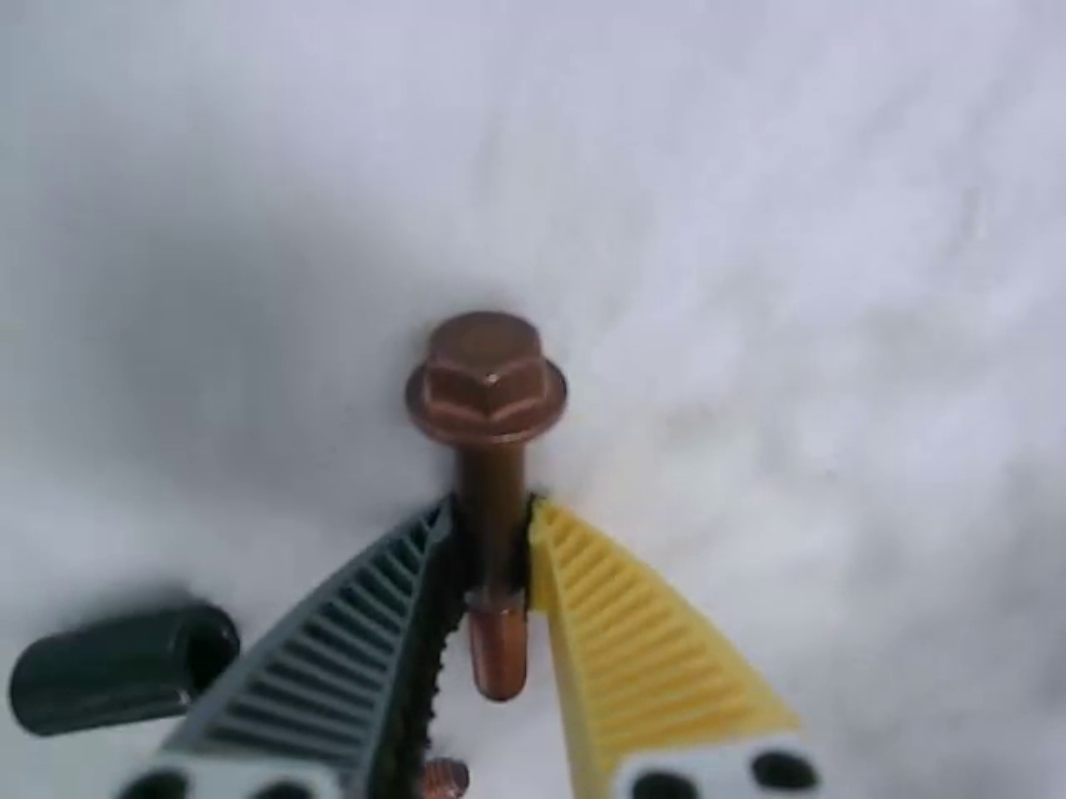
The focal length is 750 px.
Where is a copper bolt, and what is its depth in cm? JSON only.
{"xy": [485, 401], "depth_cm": 9.7}
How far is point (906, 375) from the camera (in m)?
0.110
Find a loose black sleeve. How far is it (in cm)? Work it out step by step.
Location: (119, 666)
Opposite edges: (113, 617), (136, 721)
Size in the image = sqrt((136 - 113)^2 + (721 - 617)^2) = 107 px
Physical size ≈ 1.8 cm
Distance = focal length * physical size / size in the image = 750 * 1.8 / 107 = 12.6 cm
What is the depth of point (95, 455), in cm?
12.3
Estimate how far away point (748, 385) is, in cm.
11.2
